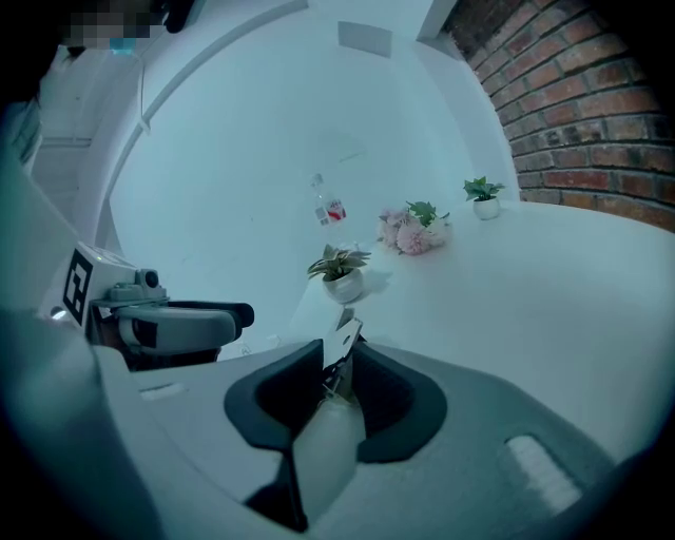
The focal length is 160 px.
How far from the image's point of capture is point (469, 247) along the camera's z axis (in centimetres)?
21.4

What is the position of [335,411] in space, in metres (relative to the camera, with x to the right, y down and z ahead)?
(-0.001, 0.107, 0.094)

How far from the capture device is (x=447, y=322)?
0.126m

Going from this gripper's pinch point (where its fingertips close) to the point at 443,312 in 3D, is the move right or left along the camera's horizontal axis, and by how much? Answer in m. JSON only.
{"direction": "right", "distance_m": 0.112}

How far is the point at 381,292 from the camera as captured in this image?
222 mm

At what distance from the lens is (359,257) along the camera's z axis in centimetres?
22.3

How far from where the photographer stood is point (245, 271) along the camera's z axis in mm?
718

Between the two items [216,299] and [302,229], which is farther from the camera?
[216,299]

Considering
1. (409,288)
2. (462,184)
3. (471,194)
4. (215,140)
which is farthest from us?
(215,140)

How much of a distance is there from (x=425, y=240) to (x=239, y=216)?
2.362ft

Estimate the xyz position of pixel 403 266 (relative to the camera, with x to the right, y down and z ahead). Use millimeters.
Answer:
(113, 1, 263)

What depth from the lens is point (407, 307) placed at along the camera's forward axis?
0.171 metres

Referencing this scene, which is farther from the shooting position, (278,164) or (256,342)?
(256,342)

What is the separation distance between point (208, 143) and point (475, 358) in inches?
41.76

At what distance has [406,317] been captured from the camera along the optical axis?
157 mm

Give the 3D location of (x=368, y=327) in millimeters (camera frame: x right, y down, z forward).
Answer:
(35, 69, 171)

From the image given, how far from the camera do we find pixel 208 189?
601 millimetres

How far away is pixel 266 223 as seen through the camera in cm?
63.8

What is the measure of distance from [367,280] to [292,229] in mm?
467

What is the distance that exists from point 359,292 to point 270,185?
599 mm

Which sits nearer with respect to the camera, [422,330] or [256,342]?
[422,330]

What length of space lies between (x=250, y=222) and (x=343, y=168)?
1.471 feet

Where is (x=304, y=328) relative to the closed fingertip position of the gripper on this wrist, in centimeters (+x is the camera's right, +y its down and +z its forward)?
(-4.1, 3.8, 11.5)

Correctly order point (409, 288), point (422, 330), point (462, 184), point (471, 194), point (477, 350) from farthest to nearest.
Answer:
1. point (462, 184)
2. point (471, 194)
3. point (409, 288)
4. point (422, 330)
5. point (477, 350)

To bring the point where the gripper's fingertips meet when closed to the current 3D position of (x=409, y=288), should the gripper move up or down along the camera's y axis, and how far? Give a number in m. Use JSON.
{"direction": "up", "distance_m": 0.023}

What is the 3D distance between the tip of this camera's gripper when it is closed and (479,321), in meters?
0.130

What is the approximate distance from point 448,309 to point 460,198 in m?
0.627
